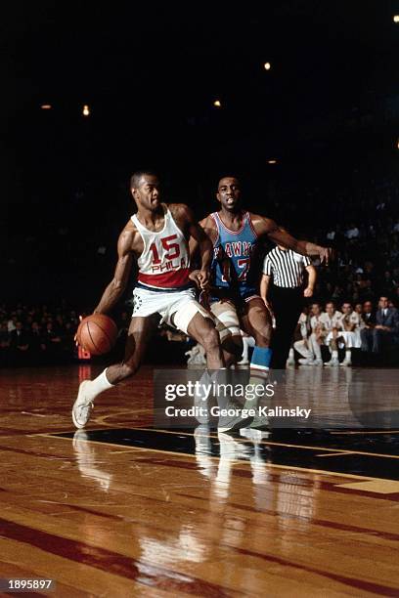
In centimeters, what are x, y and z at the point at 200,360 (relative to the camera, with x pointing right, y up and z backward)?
(3, -125, -1908)

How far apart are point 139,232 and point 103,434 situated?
151 cm

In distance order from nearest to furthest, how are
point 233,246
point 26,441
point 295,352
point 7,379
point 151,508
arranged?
point 151,508
point 26,441
point 233,246
point 7,379
point 295,352

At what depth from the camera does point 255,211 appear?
26484mm

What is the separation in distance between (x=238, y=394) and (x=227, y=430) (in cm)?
160

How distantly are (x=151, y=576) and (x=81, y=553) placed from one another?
0.37m

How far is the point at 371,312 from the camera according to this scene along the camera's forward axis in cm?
1892

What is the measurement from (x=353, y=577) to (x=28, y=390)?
9.54 meters

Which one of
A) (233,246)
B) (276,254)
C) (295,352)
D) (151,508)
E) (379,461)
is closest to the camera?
(151,508)

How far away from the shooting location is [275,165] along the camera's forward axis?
2791 centimetres

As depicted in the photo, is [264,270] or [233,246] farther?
[264,270]

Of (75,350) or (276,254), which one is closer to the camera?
(276,254)

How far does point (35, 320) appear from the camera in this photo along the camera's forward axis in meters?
21.9

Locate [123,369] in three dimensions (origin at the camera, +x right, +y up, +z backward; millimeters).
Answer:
(-564, -528, -6918)

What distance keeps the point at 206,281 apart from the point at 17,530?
360 cm

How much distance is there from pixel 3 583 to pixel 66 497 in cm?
148

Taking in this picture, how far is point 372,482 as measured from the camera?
14.4 feet

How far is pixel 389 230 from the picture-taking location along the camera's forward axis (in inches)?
891

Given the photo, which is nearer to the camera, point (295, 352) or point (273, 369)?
point (273, 369)

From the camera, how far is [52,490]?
14.1ft

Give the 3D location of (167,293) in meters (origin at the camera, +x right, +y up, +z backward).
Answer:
(-0.24, 0.04, -7.00)

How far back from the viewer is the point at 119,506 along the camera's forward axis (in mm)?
3865

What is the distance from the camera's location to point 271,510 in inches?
147
